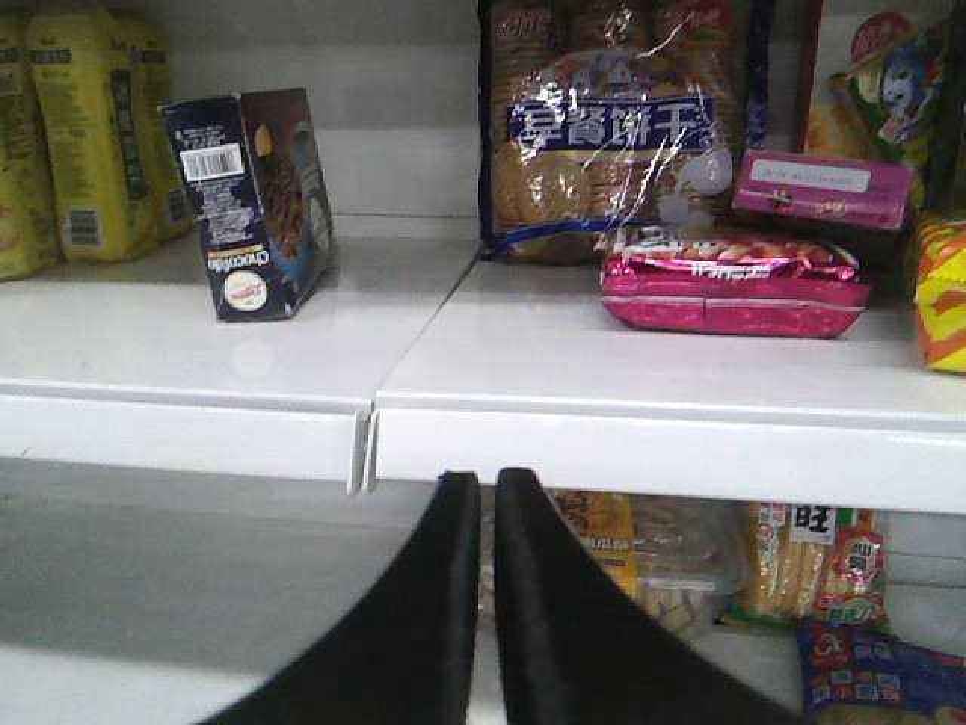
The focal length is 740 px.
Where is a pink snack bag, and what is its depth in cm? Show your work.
Pixel: (729, 280)
Edge pixels: (603, 273), (868, 287)
Size in the image = sqrt((868 - 603)**2 + (287 - 273)**2) = 265 px
Real size ~ 12.0 cm
Depth = focal length * real size / size in the image = 740 * 12.0 / 265 = 33.5 cm
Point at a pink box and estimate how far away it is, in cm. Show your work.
Pixel: (782, 185)
Edge pixels: (819, 219), (825, 159)
Size in the image = sqrt((825 - 819)**2 + (219 - 159)**2) = 60 px
Real size ~ 3.3 cm
Depth = focal length * real size / size in the image = 740 * 3.3 / 60 = 40.7 cm
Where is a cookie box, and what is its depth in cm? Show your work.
Pixel: (243, 147)
Edge pixels: (232, 95), (280, 317)
Size in the image = sqrt((280 - 232)**2 + (317 - 95)**2) = 227 px
Real size ~ 12.0 cm
Depth = focal length * real size / size in the image = 740 * 12.0 / 227 = 39.1 cm
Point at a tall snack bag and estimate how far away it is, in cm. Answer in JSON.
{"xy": [82, 67], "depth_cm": 52.2}
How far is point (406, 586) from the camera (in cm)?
8.1
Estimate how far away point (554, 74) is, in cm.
50.8
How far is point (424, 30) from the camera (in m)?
0.591
